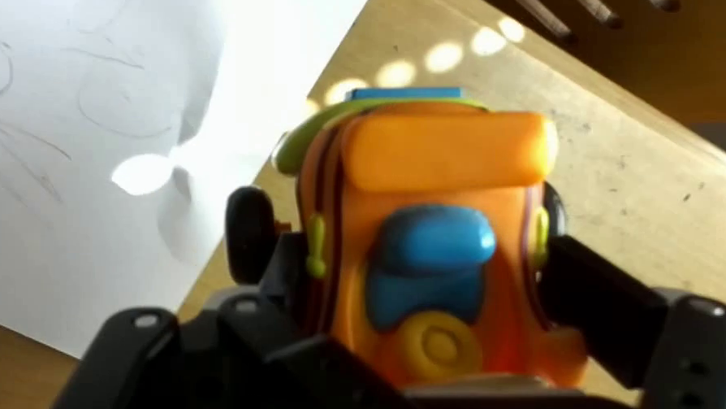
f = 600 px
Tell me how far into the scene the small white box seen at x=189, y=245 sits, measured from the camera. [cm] not found
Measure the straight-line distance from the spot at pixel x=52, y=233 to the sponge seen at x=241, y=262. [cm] not found
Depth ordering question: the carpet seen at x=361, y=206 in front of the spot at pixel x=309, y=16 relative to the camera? can't see any carpet
i need the depth for the car seen at x=443, y=153
[cm] 13.4 centimetres
I want to know how far the spot at pixel x=503, y=32 is from the camera. [cm] 29.4 centimetres
